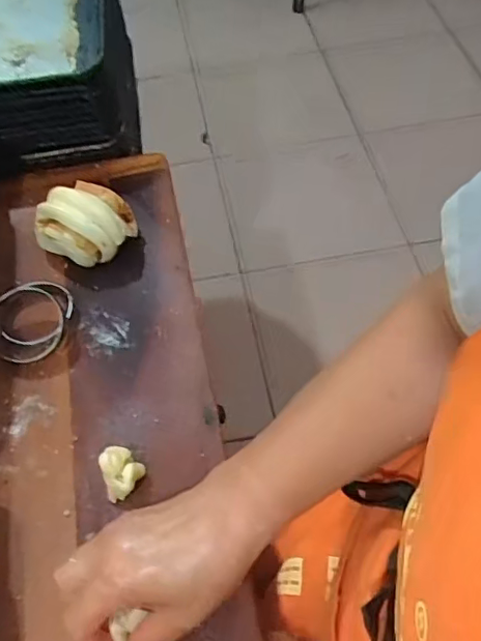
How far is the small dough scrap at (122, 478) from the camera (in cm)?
44.0
